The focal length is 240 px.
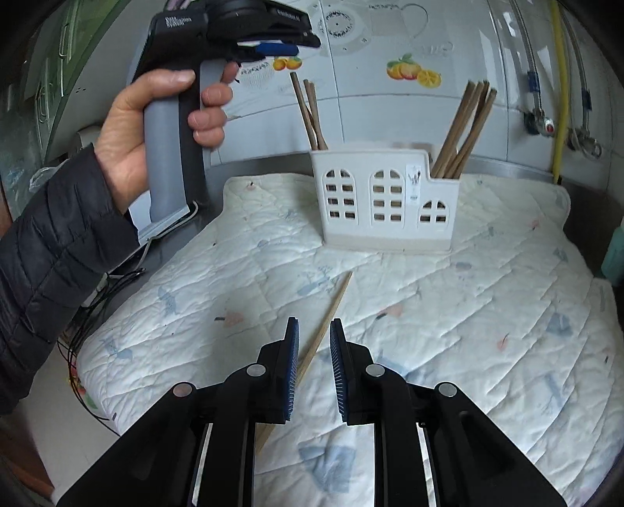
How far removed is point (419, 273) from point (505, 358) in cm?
15.1

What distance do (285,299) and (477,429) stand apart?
0.817 feet

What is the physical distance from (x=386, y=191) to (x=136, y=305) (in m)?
0.40

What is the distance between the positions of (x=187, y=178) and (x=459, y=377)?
0.26 meters

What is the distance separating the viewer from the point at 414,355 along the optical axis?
0.19 meters

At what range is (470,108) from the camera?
0.16 m

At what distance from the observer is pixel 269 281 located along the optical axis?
31.1 cm

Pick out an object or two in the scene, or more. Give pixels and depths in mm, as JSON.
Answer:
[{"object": "single loose chopstick", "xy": [332, 308], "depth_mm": 255}, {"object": "white slotted utensil holder", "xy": [390, 203], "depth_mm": 285}, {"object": "quilted mat", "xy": [468, 312], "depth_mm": 214}]

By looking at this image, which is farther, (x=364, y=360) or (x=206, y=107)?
(x=206, y=107)

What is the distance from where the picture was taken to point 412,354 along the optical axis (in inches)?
7.58

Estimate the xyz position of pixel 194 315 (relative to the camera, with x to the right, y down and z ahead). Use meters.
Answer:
(-0.149, 0.063, 0.276)

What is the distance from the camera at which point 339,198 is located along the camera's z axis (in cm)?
30.8

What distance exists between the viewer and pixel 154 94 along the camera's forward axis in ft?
0.31

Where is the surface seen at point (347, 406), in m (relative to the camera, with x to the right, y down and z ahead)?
(0.011, 0.042, 0.062)

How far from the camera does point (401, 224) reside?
0.30 metres

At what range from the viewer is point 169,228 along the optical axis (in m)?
0.56

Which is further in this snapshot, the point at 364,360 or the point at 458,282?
the point at 458,282

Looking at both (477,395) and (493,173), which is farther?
(493,173)
